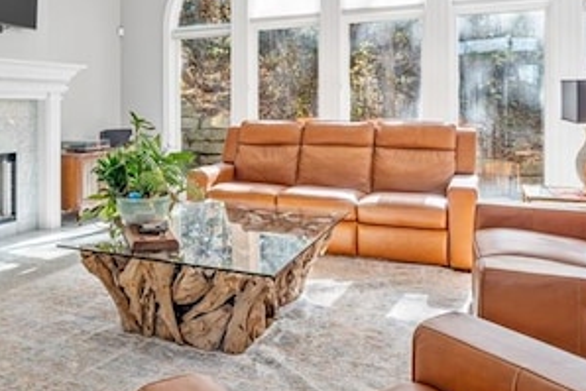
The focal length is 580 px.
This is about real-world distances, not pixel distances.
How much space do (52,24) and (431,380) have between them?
4804 millimetres

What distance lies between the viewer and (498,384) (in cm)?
134

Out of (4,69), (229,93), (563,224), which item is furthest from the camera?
(229,93)

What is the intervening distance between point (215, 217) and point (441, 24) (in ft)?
9.45

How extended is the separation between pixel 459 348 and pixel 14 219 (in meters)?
4.02

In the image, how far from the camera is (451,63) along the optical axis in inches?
198

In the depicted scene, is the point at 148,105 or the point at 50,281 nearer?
the point at 50,281

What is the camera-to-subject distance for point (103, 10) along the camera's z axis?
18.7ft

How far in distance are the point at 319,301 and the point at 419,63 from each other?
2695mm

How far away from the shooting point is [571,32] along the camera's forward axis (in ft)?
15.4

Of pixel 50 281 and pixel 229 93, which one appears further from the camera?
pixel 229 93

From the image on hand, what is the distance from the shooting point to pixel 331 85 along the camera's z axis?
5.38 metres

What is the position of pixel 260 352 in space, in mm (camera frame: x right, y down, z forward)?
(-161, 659, 2609)

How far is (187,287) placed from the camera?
2540mm

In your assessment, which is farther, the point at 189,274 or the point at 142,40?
the point at 142,40

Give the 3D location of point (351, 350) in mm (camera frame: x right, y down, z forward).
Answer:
(222, 651, 2703)

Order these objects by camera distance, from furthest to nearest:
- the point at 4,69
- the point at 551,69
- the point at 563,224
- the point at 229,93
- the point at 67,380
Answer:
the point at 229,93 > the point at 551,69 > the point at 4,69 > the point at 563,224 > the point at 67,380

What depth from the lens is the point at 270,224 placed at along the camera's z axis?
3066 millimetres

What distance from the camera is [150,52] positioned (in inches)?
233

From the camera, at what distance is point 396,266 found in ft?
13.3

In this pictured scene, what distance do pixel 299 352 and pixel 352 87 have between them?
3.25 metres

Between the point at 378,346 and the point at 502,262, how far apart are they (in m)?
0.66

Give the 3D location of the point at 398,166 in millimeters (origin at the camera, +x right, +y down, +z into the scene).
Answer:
(771, -252, 4664)
